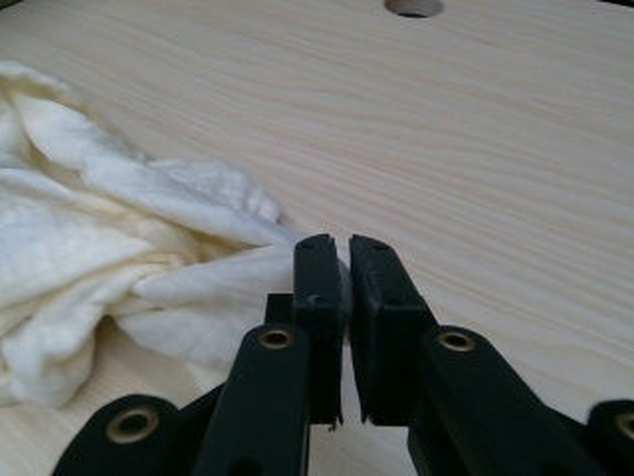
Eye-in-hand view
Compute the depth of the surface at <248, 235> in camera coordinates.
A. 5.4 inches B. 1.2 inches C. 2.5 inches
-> A.
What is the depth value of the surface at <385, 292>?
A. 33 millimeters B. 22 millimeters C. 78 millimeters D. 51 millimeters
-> C.
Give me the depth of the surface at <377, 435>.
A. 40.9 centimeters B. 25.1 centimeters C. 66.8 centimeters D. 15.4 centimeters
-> D.
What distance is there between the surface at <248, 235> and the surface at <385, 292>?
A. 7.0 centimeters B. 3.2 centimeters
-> A.
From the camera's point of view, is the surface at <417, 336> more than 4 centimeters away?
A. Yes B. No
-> A.
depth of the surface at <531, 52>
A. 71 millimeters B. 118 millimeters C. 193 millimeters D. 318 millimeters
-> D.
